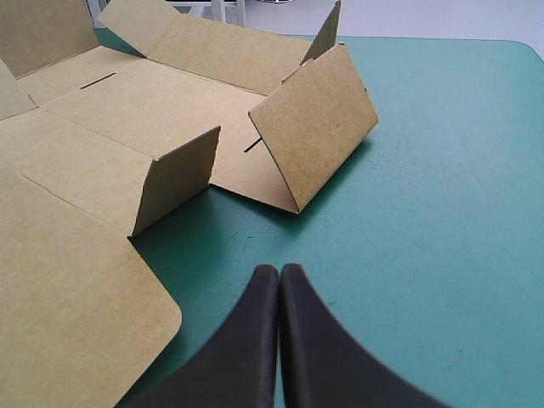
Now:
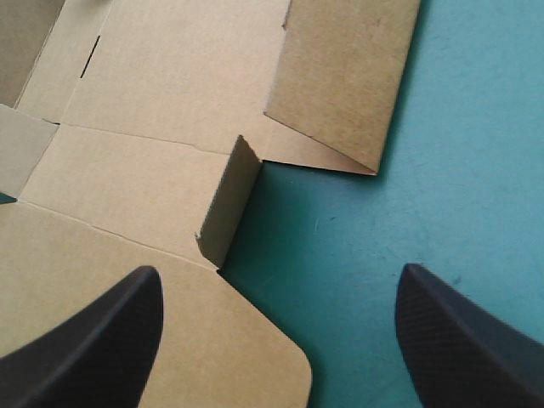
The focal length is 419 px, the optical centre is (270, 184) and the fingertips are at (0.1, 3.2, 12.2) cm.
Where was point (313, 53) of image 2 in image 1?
[293, 108]
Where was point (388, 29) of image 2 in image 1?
[342, 134]
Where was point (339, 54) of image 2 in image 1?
[308, 122]
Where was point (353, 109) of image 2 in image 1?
[302, 158]
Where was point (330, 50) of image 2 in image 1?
[303, 115]
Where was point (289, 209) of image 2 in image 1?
[216, 221]
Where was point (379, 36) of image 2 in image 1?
[334, 133]
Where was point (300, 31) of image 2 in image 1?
[291, 91]
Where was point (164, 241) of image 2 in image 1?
[88, 205]
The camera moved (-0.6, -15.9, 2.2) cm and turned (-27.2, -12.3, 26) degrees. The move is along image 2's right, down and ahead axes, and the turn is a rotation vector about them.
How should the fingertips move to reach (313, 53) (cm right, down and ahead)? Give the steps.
Same point in image 1: (293, 108)
Lens distortion: small
Corrected for the turn = (293, 108) rotated by (27.2, 12.3, -26) degrees = (301, -164)
Parallax in y = -164 − 53 = -217 px
Pixels from centre = -164 − 184 = -348 px
Depth = (focal length × move down − pixels from centre × move ahead) ÷ parallax = (419 × (-15.9) − (-348) × 2.2) ÷ (-217) = (-6662.1 − (-765.6)) ÷ (-217) = -5896.5 ÷ (-217) = 27.2 cm
Right of the camera = (x − centre x) × depth ÷ focal length = (313 − 270) × 27.2 ÷ 419 = 2.8 cm
Down from the camera = (y − centre y) × depth ÷ focal length = (53 − 184) × 27.2 ÷ 419 = -8.5 cm
Offset = (right, down, depth) − fingertips = (2.8, -8.5, 27.2) − (0.1, 3.2, 12.2) = (2.7, -11.7, 15.0) cm
If I closed now, would that point be between the fingertips? no
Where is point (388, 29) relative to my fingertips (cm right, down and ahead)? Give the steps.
Same point in image 1: (342, 134)
Lens distortion: small
Corrected for the turn = (342, 134) rotated by (27.2, 12.3, -26) degrees = (373, -165)
Parallax in y = -165 − 29 = -194 px
Pixels from centre = -165 − 184 = -349 px
Depth = (focal length × move down − pixels from centre × move ahead) ÷ parallax = (419 × (-15.9) − (-349) × 2.2) ÷ (-194) = (-6662.1 − (-767.8)) ÷ (-194) = -5894.3 ÷ (-194) = 30.4 cm
Right of the camera ≈ 8.5 cm
Down from the camera ≈ -11.1 cm
Offset = (right, down, depth) − fingertips = (8.5, -11.1, 30.4) − (0.1, 3.2, 12.2) = (8.4, -14.3, 18.2) cm
If I closed now, would that point be between the fingertips? no
